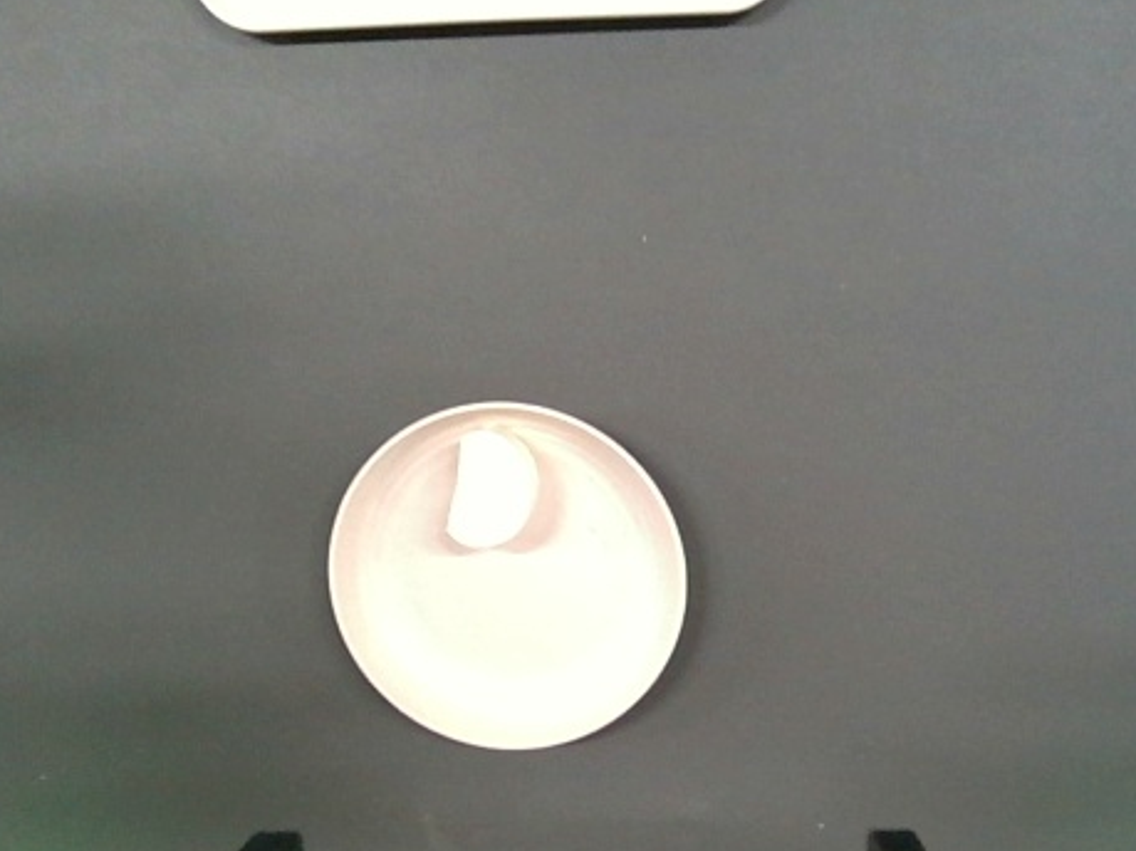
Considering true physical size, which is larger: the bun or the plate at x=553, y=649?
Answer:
The plate
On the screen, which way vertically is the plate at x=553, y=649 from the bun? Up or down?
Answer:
Down
